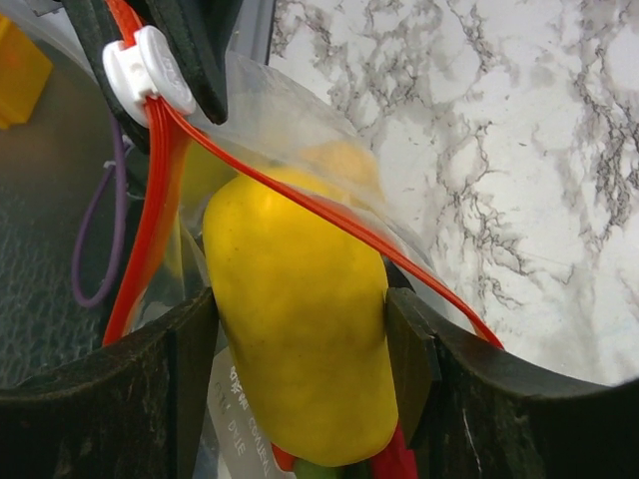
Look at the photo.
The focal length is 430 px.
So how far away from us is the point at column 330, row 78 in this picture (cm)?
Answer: 45.3 cm
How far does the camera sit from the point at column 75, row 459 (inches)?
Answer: 2.4 in
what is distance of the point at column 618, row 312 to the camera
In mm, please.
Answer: 287 mm
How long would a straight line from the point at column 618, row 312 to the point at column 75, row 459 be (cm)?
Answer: 32.7 cm
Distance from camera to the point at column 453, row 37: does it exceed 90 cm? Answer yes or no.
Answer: no
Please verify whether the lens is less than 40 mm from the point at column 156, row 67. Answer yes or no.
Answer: no
